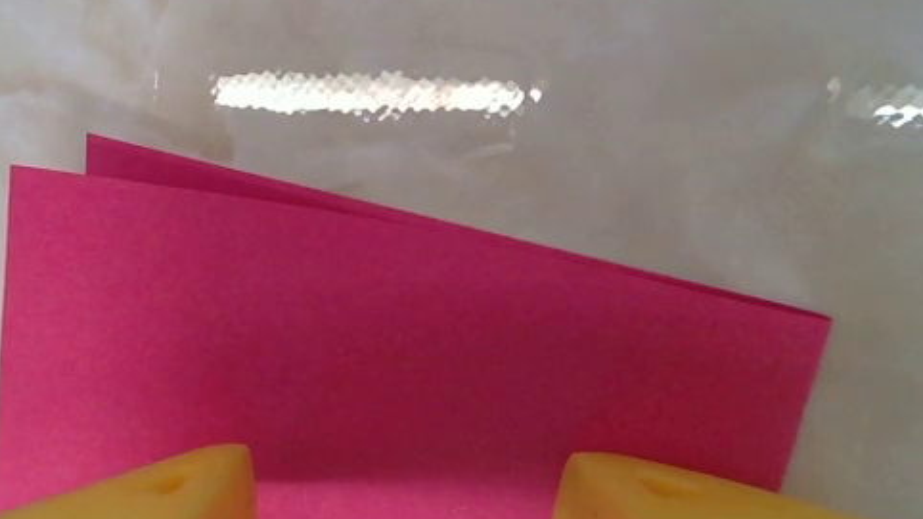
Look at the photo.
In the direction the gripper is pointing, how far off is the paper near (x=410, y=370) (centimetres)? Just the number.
0.6

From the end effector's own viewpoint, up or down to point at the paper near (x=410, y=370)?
up

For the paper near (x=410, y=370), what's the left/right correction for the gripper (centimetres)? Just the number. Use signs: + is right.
-0.1

